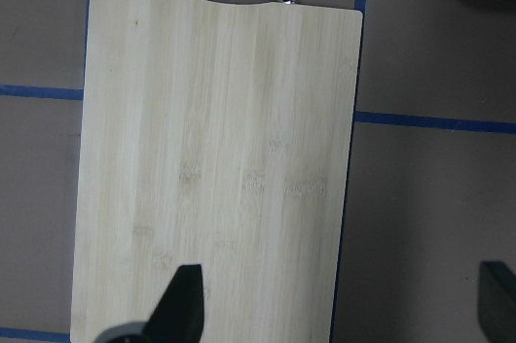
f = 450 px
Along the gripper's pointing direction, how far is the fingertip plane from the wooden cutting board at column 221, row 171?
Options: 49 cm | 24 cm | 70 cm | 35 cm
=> 24 cm
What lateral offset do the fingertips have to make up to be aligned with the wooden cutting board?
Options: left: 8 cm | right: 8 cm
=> left: 8 cm
